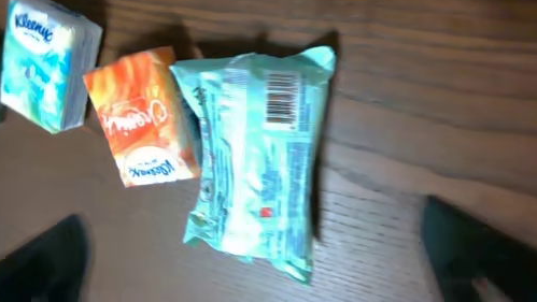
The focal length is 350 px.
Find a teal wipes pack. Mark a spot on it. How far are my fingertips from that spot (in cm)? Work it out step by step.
Where the fingertips would meet: at (242, 234), depth ≈ 9.5 cm
Teal wipes pack: at (254, 94), depth ≈ 16.6 cm
Ahead = object depth - fingertip depth = 16.6 - 9.5 = 7.1 cm
Right of the fingertips ≈ 0.6 cm
Down from the fingertips ≈ -4.1 cm
Distance = sqrt(ahead^2 + right^2 + down^2) = sqrt(7.1^2 + 0.6^2 + (-4.1)^2) = 8.2 cm
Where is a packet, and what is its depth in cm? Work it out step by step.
Position in the image: (130, 86)
Edges: (126, 56), (157, 182)
Size in pixels = sqrt((157 - 126)^2 + (182 - 56)^2) = 130 px
True size ≈ 7.3 cm
Distance = focal length * true size / size in pixels = 350 * 7.3 / 130 = 19.7 cm
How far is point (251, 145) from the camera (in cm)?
17.2
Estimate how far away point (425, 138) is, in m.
0.17
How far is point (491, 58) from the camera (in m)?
0.15
